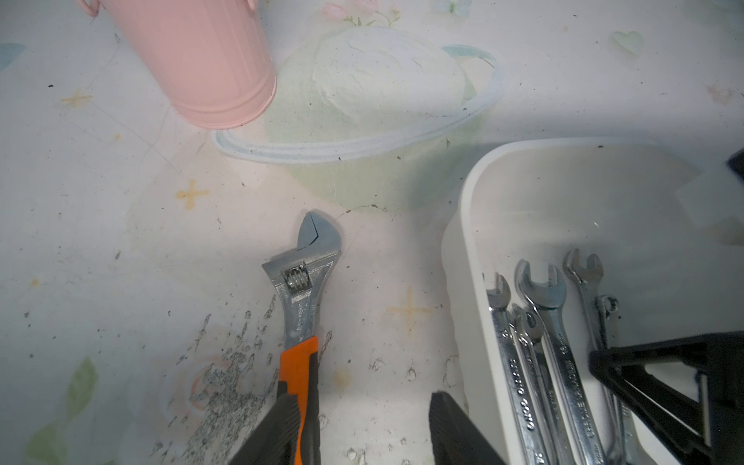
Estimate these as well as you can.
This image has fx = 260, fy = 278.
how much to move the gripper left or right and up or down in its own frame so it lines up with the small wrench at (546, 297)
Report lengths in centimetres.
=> It's 13.7 centimetres to the right and 3.0 centimetres down.
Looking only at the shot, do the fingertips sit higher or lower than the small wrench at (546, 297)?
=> The fingertips are lower in the shot.
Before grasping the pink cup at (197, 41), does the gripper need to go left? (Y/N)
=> Y
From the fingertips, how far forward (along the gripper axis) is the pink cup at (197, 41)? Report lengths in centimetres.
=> The pink cup at (197, 41) is 13.7 centimetres ahead.
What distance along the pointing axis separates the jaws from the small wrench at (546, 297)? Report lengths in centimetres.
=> Approx. 9.6 centimetres.
